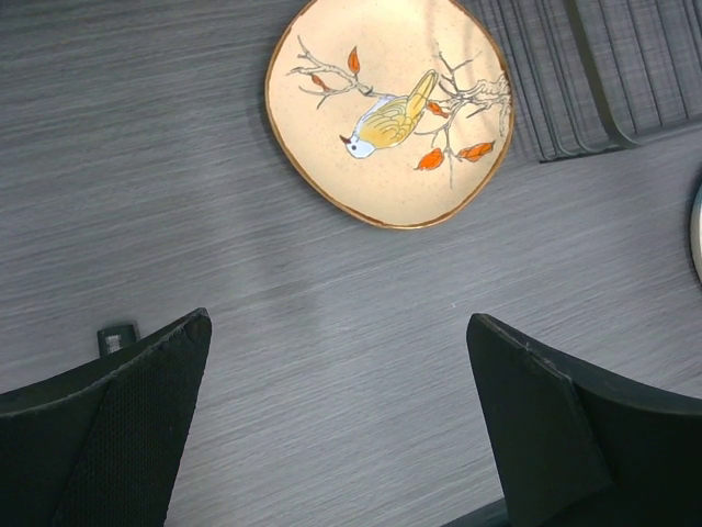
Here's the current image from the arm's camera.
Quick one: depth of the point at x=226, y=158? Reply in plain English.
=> The estimated depth of the point at x=226, y=158 from the camera is 32.9 cm.
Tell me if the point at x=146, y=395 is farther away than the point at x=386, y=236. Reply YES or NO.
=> NO
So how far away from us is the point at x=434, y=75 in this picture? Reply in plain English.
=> In camera coordinates, the point at x=434, y=75 has a depth of 35.7 cm.
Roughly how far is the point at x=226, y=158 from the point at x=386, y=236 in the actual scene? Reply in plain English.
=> A string stretched from the point at x=226, y=158 to the point at x=386, y=236 would measure 14.0 cm.
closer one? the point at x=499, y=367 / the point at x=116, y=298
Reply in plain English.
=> Of the two, the point at x=499, y=367 and the point at x=116, y=298, the one nearest the camera is the point at x=499, y=367.
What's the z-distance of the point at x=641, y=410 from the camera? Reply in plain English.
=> The point at x=641, y=410 lies at roughly 6.4 cm from the camera.
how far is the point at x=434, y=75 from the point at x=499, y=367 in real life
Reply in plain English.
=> The straight-line distance between the point at x=499, y=367 and the point at x=434, y=75 is 30.4 cm.
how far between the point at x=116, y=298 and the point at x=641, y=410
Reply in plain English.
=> Between the point at x=116, y=298 and the point at x=641, y=410, the distance is 32.5 cm.
